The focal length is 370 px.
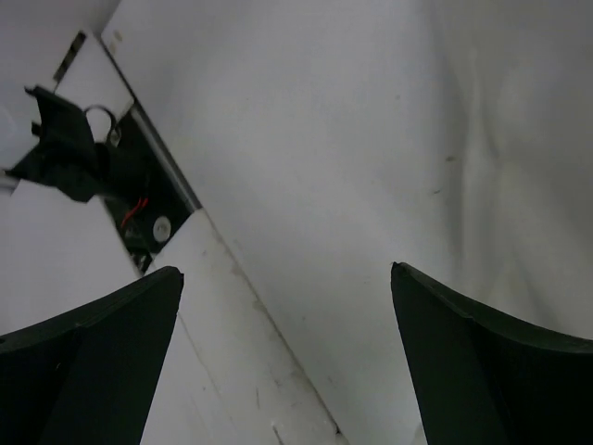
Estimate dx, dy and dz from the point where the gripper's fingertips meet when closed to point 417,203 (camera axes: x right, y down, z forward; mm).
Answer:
(98, -36, 137)

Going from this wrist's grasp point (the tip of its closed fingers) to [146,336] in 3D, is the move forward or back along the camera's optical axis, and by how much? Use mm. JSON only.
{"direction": "back", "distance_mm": 33}

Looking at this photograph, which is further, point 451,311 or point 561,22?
point 561,22

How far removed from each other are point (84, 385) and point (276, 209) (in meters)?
0.277

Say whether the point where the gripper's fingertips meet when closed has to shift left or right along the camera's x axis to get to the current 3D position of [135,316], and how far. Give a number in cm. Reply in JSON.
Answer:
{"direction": "left", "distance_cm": 4.3}

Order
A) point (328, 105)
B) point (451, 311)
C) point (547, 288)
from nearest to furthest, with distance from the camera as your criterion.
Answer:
point (451, 311)
point (547, 288)
point (328, 105)

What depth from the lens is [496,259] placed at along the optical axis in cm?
25.2

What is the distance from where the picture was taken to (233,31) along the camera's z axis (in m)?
0.417

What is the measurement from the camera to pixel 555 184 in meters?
0.231

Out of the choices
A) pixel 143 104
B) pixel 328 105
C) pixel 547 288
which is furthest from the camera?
pixel 143 104

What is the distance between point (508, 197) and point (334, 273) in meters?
0.144

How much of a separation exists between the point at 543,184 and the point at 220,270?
288mm

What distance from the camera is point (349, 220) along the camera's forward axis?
0.314 meters

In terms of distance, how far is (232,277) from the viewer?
37.0cm

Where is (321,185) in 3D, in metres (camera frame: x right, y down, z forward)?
(0.021, -0.035, 0.332)

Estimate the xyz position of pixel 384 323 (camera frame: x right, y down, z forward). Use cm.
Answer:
(6.7, 7.7, 28.7)

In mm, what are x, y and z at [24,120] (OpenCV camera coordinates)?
(-244, -94, 323)

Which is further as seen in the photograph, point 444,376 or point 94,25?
point 94,25

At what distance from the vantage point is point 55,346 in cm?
7.4

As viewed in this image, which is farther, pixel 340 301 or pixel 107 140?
pixel 107 140

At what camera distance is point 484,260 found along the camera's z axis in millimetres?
256

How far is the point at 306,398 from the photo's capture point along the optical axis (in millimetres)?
311

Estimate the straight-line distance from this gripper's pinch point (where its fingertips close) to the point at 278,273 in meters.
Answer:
0.196

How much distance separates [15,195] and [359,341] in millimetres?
671

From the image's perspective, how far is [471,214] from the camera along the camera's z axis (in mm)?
264

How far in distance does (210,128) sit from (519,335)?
39.2cm
